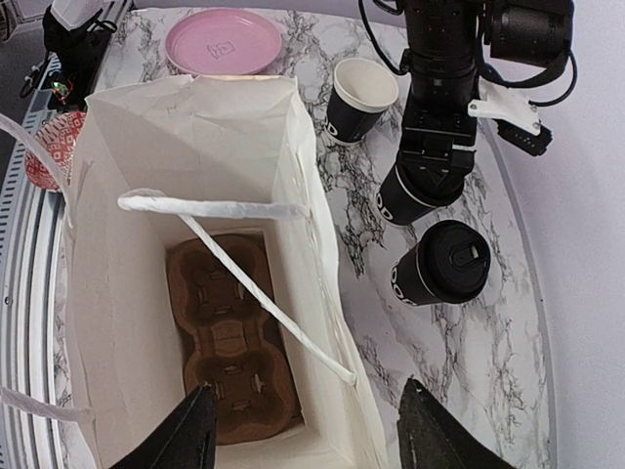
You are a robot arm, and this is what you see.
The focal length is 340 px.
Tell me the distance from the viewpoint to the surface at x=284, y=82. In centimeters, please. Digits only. 15.6
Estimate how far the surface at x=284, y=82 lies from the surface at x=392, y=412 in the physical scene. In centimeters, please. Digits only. 37.9
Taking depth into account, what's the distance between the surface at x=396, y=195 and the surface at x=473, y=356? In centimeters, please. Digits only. 25.2
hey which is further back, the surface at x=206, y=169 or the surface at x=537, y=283 surface at x=537, y=283
